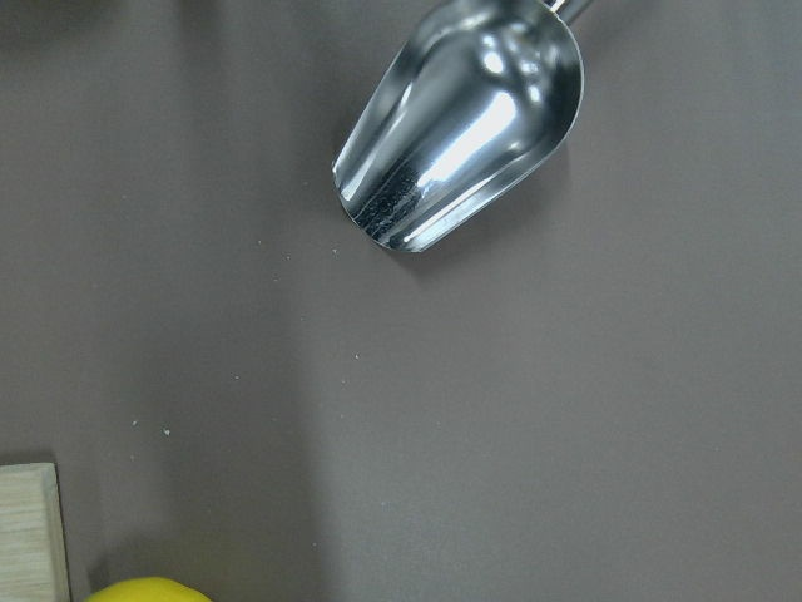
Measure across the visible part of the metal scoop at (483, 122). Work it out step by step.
Physical size ≈ 9.6 cm
Edge pixels: (395, 58), (540, 164)
Size in pixels = √((540 - 395)² + (164 - 58)²) = 180 px
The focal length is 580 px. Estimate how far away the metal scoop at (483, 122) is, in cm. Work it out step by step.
Depth = focal length × physical size / size in pixels = 580 × 9.6 / 180 = 30.9 cm
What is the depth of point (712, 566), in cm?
34.2
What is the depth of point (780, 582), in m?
0.342
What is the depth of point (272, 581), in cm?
33.9
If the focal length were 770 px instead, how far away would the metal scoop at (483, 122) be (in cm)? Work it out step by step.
Depth = focal length × physical size / size in pixels = 770 × 9.6 / 180 = 41.1 cm
